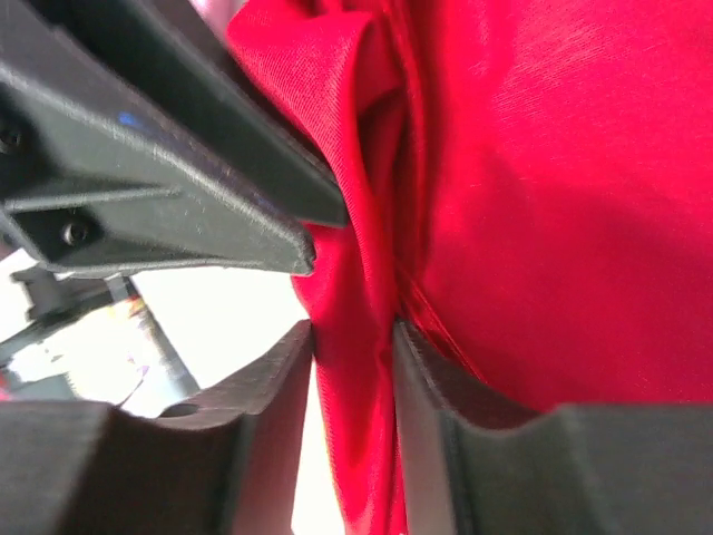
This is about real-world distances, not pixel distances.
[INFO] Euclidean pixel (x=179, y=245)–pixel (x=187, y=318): 0.290 m
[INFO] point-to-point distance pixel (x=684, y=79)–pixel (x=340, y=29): 0.070 m
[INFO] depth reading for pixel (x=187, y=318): 0.389 m
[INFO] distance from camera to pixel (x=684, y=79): 0.075 m
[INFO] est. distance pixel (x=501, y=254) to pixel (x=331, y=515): 0.239 m
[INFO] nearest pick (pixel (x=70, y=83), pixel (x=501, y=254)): Pixel (x=70, y=83)
